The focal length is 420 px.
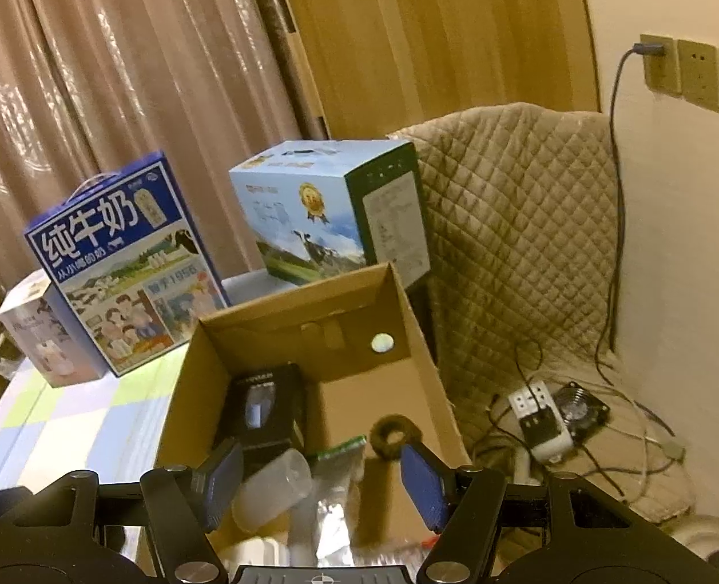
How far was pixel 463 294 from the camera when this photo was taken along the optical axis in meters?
0.729

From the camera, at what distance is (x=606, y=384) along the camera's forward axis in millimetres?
752

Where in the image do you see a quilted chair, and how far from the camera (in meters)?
[522, 225], 0.698 meters

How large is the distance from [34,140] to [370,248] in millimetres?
1566

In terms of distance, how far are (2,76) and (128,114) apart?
2.018ft

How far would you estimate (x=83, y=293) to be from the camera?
52.0cm

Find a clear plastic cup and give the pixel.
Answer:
(274, 489)

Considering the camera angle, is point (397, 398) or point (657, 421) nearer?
point (397, 398)

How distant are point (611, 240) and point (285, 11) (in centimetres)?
115.1

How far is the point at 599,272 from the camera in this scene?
73.7cm

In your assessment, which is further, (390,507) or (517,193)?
(517,193)

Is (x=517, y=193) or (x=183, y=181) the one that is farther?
(x=183, y=181)

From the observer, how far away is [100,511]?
67 mm

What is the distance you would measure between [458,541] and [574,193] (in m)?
0.743

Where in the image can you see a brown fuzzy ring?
(392, 434)

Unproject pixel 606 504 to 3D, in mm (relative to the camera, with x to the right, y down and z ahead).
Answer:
(51, 40, 68)

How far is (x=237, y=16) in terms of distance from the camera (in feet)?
3.790

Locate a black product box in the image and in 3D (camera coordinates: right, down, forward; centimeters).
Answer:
(268, 402), at (-8.9, 10.8, 40.8)

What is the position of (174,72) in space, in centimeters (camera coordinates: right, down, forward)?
(-62.0, -79.4, 126.9)

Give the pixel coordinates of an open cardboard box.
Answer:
(420, 380)

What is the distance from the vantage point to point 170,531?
0.061 m

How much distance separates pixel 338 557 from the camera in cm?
25.8
